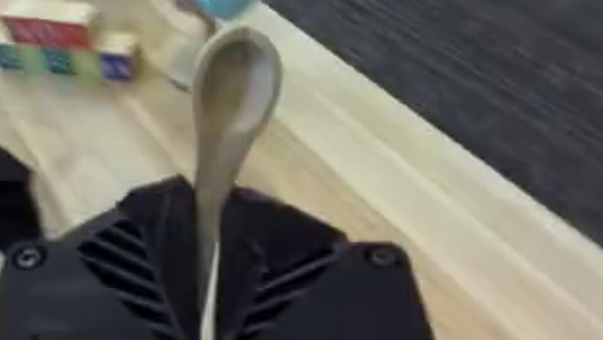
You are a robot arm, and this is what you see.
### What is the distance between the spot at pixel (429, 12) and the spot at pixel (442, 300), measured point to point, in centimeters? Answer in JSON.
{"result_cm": 197.2}

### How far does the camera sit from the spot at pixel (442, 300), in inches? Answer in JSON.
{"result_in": 17.6}

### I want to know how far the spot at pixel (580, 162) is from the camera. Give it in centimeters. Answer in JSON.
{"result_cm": 181.3}

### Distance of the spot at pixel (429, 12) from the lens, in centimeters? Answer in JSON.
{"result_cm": 230.4}

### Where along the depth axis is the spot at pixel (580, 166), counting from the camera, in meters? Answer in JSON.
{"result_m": 1.803}

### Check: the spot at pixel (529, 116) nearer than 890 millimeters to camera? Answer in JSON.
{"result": false}

